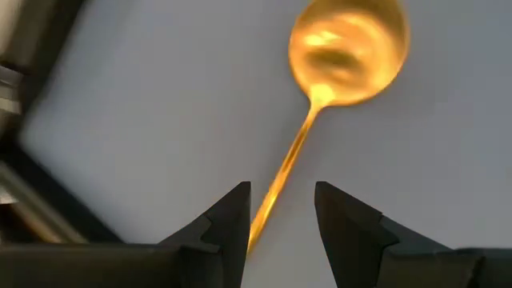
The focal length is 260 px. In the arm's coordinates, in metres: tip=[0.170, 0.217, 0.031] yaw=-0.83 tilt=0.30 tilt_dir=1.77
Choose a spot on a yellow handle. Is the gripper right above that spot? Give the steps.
Yellow handle: at (280, 181)
Going straight down, the gripper lands at: (296, 163)
Gap right in the picture ≈ -0.009 m
Gap up in the picture ≈ -0.012 m
Picture right, in the arm's axes = (cos(yaw), sin(yaw)) = (cos(-0.83), sin(-0.83)) = (0.675, -0.738)
Picture up, in the arm's axes = (-sin(yaw), cos(yaw)) = (0.738, 0.675)
Move = gap right × picture right + gap up × picture up = -0.009 × (0.675, -0.738) + (-0.012) × (0.738, 0.675) = (-0.015, -0.001) m
Goal = tip + move = (0.170, 0.217) + (-0.015, -0.001) = (0.155, 0.216) m
Distance to move = √((-0.015)² + (-0.001)²) = 0.015 m
Lined up (within 0.02 m)? 0.015 < 0.02, so yes
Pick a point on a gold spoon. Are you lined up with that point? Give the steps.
Gold spoon: at (349, 39)
Going straight down, the gripper lands at: (296, 163)
Gap right in the picture ≈ 0.025 m
Gap up in the picture ≈ 0.066 m
Picture right, in the arm's axes = (cos(yaw), sin(yaw)) = (cos(-0.83), sin(-0.83)) = (0.675, -0.738)
Picture up, in the arm's axes = (-sin(yaw), cos(yaw)) = (0.738, 0.675)
Move = gap right × picture right + gap up × picture up = 0.025 × (0.675, -0.738) + 0.066 × (0.738, 0.675) = (0.066, 0.026) m
Goal = tip + move = (0.170, 0.217) + (0.066, 0.026) = (0.236, 0.243) m
Distance to move = √(0.066² + 0.026²) = 0.071 m
Lined up (within 0.02 m)? 0.071 ≥ 0.02, so no
